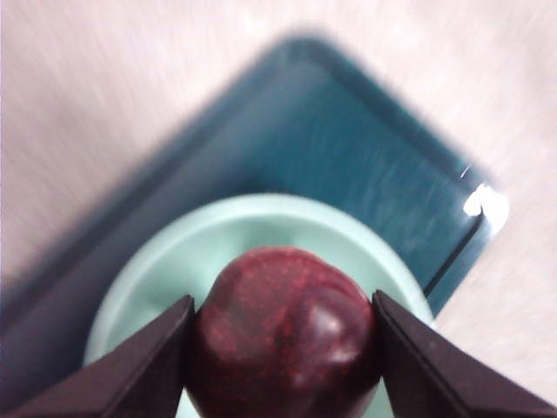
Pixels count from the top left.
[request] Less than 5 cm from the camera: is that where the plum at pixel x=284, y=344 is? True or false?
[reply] False.
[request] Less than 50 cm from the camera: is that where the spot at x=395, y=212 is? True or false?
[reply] True.
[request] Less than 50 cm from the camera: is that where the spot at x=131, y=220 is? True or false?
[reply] True.
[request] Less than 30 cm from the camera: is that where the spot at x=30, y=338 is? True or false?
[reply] True.
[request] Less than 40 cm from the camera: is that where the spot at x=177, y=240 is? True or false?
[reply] True.
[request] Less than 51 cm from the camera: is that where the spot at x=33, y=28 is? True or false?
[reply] True.
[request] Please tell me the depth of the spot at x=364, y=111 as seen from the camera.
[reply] 23.4 cm.
